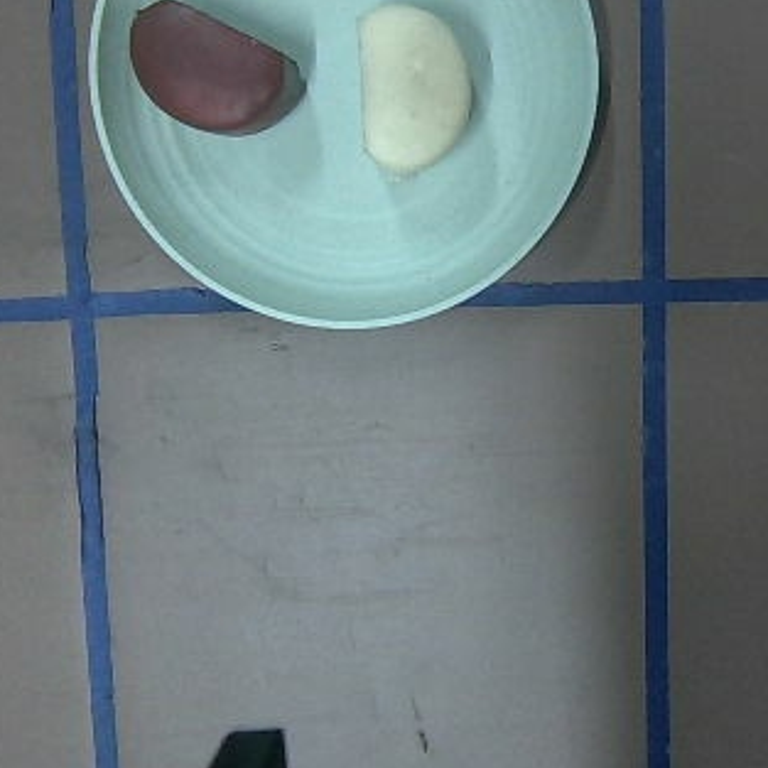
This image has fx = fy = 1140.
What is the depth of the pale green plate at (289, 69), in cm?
44.9
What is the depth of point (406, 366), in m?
0.484
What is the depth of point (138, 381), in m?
0.483
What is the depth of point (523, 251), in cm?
45.2
